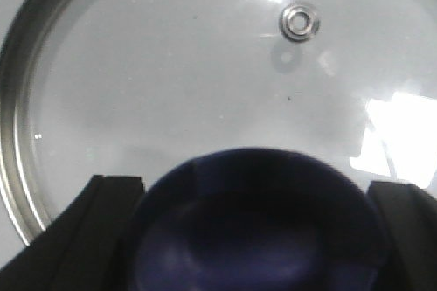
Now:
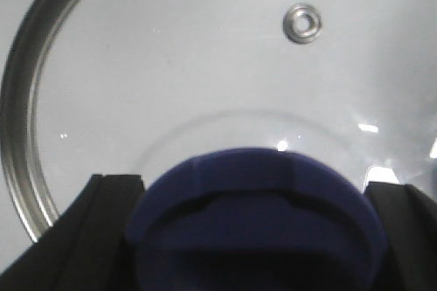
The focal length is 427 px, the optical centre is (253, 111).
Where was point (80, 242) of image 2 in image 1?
on the gripper
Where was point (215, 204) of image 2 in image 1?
moved
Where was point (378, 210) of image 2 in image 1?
on the gripper
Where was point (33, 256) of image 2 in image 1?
on the gripper
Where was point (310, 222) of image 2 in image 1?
moved
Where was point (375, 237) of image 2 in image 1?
on the gripper
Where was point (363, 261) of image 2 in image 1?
on the gripper
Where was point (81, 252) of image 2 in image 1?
on the gripper
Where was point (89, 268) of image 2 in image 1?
on the gripper
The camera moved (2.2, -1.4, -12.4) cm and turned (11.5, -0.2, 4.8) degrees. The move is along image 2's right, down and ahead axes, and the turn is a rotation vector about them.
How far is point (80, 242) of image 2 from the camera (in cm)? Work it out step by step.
In image 1: it moves with the camera, so can't triangulate
Depth by eye ≈ 8.1 cm
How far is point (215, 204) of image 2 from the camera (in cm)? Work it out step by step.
In image 1: it moved, so can't triangulate
Depth by eye ≈ 8.4 cm
